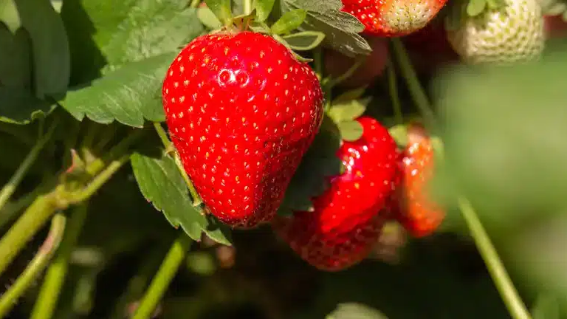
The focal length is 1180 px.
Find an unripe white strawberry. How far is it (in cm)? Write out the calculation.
Position in the image: (502, 31)
Edges: (454, 49), (543, 15)
Span in the image = sqrt((543 - 454)^2 + (49 - 15)^2) = 95 px
Actual span ≈ 2.3 cm
Depth = focal length * actual span / span in the image = 1180 * 2.3 / 95 = 28.6 cm
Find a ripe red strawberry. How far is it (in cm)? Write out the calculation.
Position in the image: (241, 120)
Edges: (235, 33), (248, 227)
Span in the image = sqrt((248 - 235)^2 + (227 - 33)^2) = 194 px
Actual span ≈ 4.0 cm
Depth = focal length * actual span / span in the image = 1180 * 4.0 / 194 = 24.3 cm
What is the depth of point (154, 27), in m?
0.274
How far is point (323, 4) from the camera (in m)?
0.249
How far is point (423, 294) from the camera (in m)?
0.375
